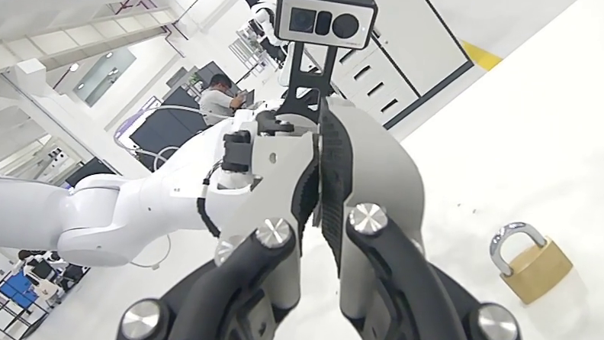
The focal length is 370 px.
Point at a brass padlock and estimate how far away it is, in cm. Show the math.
Position in the image: (543, 265)
Opposite edges: (503, 280), (547, 239)
Apparent size = √((547 - 503)² + (280 - 239)²) = 60 px
Actual size ≈ 4.2 cm
Distance = focal length × actual size / apparent size = 370 × 4.2 / 60 = 25.9 cm
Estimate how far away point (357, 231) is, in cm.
9.5
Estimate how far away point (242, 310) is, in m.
0.083
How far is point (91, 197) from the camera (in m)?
0.478
